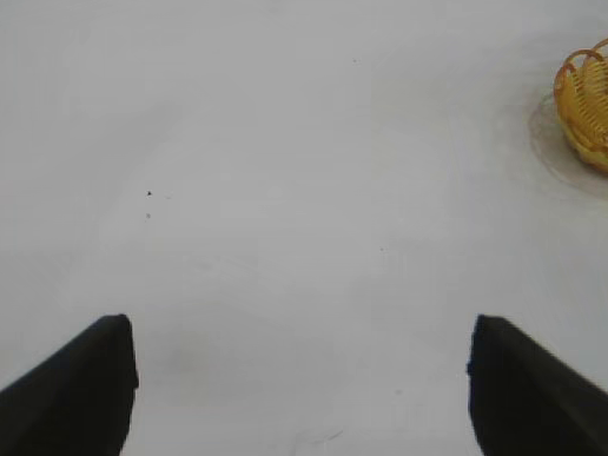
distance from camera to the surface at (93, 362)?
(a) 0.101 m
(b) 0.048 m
a
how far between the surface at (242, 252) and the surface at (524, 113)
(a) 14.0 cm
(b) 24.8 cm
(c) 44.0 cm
b
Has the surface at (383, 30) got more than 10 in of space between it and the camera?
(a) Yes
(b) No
a
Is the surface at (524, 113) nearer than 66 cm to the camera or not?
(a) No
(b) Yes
b
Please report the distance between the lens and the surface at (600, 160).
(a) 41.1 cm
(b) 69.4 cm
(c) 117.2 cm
a
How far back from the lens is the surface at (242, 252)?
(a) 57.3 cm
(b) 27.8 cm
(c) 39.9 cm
c
